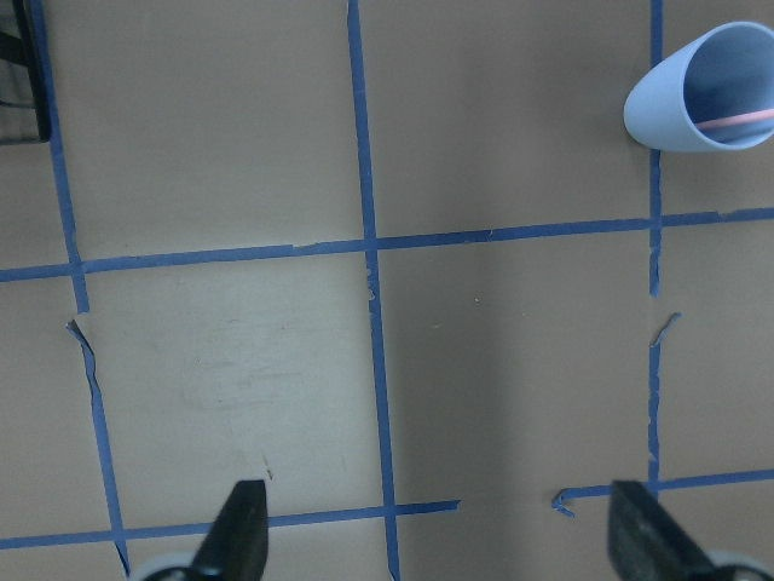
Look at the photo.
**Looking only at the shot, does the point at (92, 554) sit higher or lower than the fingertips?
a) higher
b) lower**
b

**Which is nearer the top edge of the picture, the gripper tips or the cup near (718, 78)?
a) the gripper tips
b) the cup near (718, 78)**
b

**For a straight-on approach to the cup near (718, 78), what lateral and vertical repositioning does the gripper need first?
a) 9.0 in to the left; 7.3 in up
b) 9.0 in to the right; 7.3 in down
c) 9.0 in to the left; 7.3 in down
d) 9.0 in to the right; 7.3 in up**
d

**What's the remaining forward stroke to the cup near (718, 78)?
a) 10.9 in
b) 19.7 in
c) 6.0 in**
a

